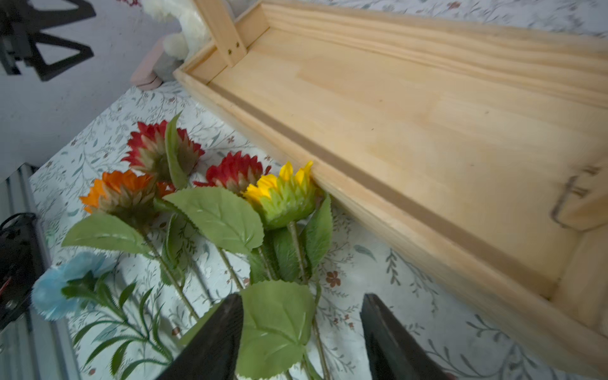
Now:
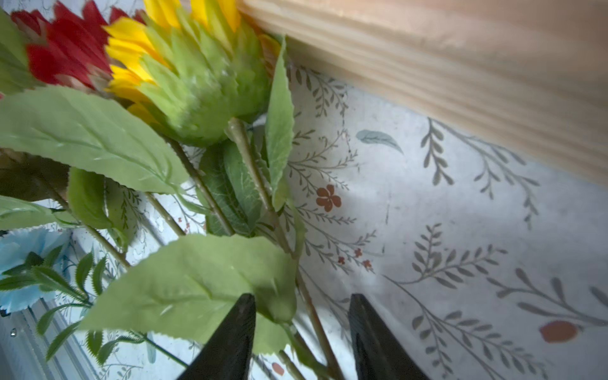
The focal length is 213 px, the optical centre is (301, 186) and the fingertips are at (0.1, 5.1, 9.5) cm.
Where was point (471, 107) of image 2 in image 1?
[405, 249]
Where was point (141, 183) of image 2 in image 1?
[222, 240]
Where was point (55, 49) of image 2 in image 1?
[219, 168]
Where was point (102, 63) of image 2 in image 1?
[235, 178]
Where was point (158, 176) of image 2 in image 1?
[241, 240]
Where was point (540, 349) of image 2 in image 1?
out of view
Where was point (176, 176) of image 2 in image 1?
[252, 243]
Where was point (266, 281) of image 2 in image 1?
[300, 315]
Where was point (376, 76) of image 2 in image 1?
[367, 222]
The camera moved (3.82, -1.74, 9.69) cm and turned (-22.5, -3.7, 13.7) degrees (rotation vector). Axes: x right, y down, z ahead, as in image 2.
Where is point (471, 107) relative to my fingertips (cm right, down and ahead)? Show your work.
Same point in image 1: (405, 249)
Lens distortion: small
Without the rotation = (405, 249) rotated by (22.5, 3.7, -13.7) degrees = (423, 136)
Parallax in x = 423 - 471 = -48 px
Pixels from centre = 423 - 301 = 122 px
Depth = (focal length · move right - pixels from centre · move ahead) / parallax = (213 · 3.82 - 122 · 9.69) / (-48) = (813.66 - 1182.18) / (-48) = -368.52 / (-48) = 7.7 cm
Right of the camera ≈ 6.2 cm
Down from the camera ≈ -2.6 cm
From the fingertips = (right, down, depth) - fingertips = (6.2, -2.6, 7.7) - (0.1, 5.1, 9.5) = (6.1, -7.7, -1.8) cm
Would closing now pinch that exact spot? no
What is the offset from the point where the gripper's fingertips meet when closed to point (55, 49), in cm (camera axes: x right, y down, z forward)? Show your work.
Same point in image 1: (219, 168)
Lens distortion: small
Without the rotation = (219, 168) rotated by (22.5, 3.7, -13.7) degrees = (215, 100)
Parallax in x = 215 - 55 = 160 px
Pixels from centre = 215 - 301 = -86 px
Depth = (focal length · move right - pixels from centre · move ahead) / parallax = (213 · 3.82 - (-86) · 9.69) / 160 = (813.66 - (-833.34)) / 160 = 1647 / 160 = 10.3 cm
Right of the camera ≈ -12.0 cm
Down from the camera ≈ -6.2 cm
From the fingertips = (right, down, depth) - fingertips = (-12.0, -6.2, 10.3) - (0.1, 5.1, 9.5) = (-12.1, -11.3, 0.8) cm
Would closing now pinch that exact spot? no
